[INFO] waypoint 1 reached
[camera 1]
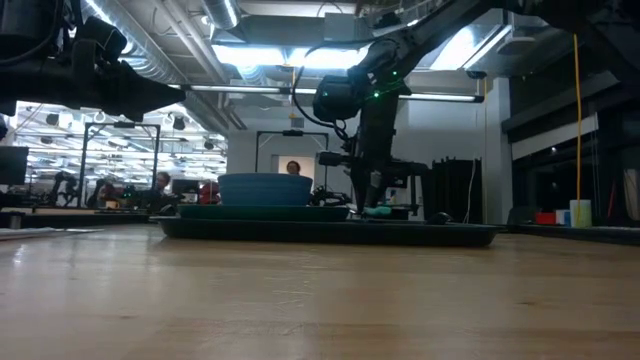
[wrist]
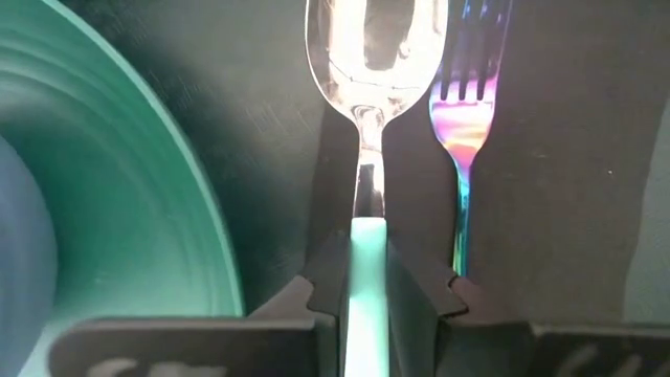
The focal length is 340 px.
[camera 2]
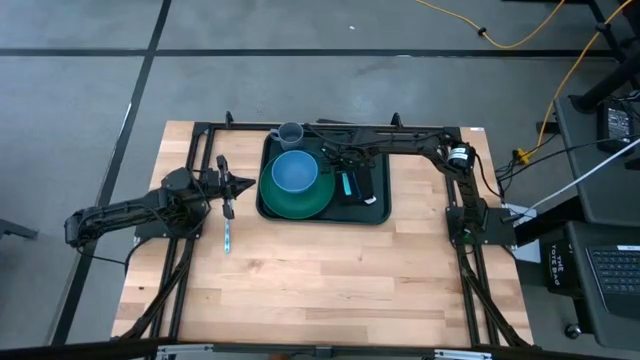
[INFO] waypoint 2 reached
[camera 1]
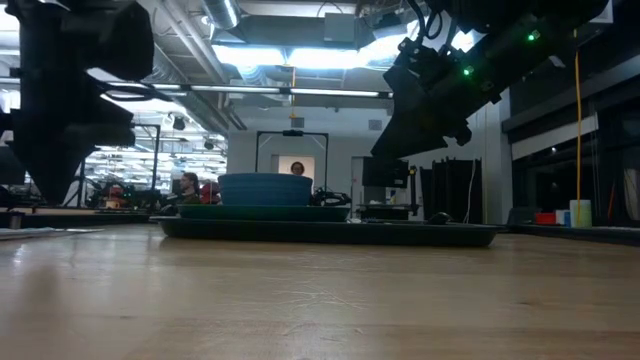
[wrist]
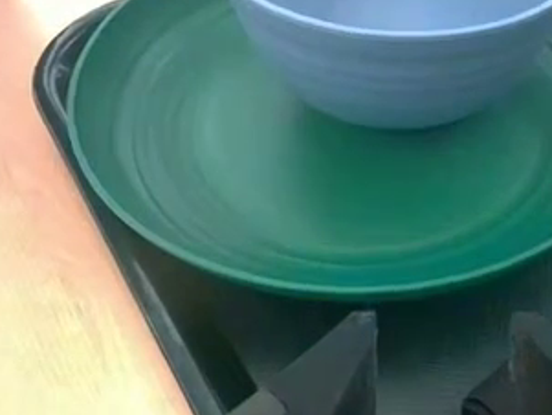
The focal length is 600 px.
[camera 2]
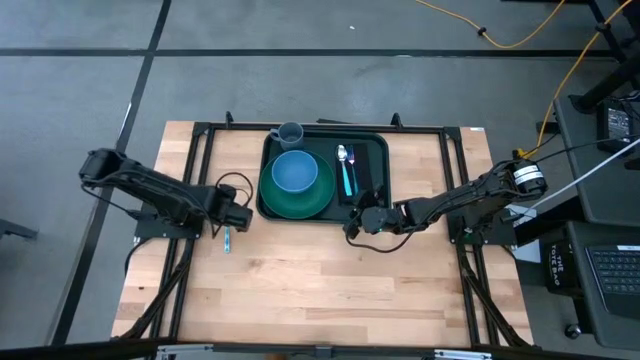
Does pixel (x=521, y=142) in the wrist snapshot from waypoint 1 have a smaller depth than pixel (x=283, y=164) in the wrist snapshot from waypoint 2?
Yes.
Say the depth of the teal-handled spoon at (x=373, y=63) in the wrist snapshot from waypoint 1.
About 10.0 cm.
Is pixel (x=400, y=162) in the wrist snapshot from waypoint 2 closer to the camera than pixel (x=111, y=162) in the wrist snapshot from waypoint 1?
No.
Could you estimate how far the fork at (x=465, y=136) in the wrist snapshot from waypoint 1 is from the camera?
About 12.2 cm.
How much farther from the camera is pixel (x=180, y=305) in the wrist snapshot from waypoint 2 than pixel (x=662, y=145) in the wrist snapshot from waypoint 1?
11.4 cm.
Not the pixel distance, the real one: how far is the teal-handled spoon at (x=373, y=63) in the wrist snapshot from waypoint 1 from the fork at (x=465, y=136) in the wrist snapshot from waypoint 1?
About 4.6 cm.
